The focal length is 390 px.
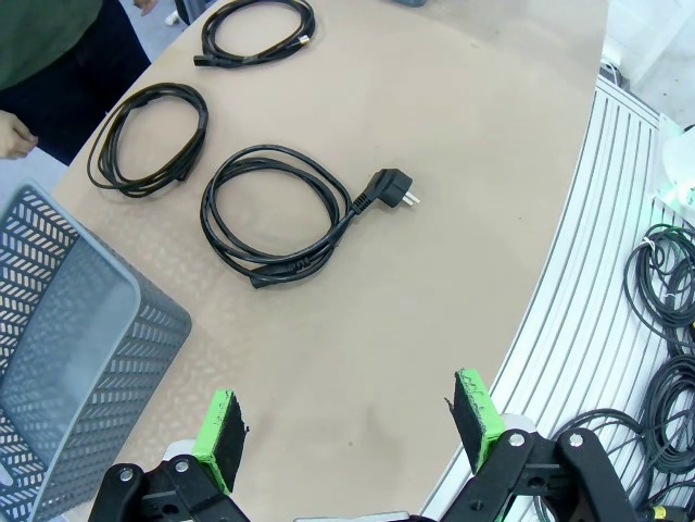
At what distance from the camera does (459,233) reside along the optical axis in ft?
1.339

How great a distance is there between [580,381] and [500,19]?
1.874ft

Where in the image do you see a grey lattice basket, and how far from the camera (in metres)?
[66,360], 0.371 metres

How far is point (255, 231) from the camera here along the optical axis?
411 mm

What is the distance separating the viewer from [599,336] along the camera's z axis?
20.43 inches

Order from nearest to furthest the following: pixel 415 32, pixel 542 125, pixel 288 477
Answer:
pixel 288 477
pixel 542 125
pixel 415 32

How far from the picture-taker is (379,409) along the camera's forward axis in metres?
0.364

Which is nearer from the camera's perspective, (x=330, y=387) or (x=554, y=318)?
(x=330, y=387)

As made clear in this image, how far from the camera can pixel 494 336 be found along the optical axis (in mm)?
380

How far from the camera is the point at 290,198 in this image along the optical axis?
0.420 metres

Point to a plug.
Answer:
[277,213]

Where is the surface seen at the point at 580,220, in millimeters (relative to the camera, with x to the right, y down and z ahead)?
(383, -75, 563)

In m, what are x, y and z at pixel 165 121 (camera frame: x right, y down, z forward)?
(-0.237, -0.189, 0.453)

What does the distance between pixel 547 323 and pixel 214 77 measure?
0.587 m

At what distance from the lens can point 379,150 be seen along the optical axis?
43.4 centimetres

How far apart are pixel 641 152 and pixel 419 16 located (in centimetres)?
50.3

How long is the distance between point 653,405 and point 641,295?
184 mm

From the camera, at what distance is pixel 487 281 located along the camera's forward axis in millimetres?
394

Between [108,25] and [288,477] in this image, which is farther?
[108,25]
